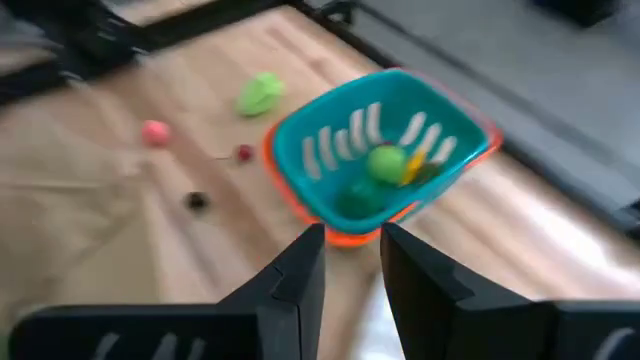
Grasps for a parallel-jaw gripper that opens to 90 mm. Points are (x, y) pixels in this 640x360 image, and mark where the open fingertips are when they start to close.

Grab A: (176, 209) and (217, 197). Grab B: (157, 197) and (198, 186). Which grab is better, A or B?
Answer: A

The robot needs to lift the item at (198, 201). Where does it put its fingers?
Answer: [[173, 214], [219, 190]]

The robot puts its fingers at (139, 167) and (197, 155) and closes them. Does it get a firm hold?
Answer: No

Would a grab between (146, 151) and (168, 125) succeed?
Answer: Yes

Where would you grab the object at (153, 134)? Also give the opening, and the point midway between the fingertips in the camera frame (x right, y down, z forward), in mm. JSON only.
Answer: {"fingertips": [[138, 145], [174, 129]], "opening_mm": 51, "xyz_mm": [-236, -60, 451]}

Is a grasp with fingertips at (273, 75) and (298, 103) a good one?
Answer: No

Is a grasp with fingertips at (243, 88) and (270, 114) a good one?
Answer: Yes

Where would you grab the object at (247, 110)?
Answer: [[233, 112], [286, 89]]

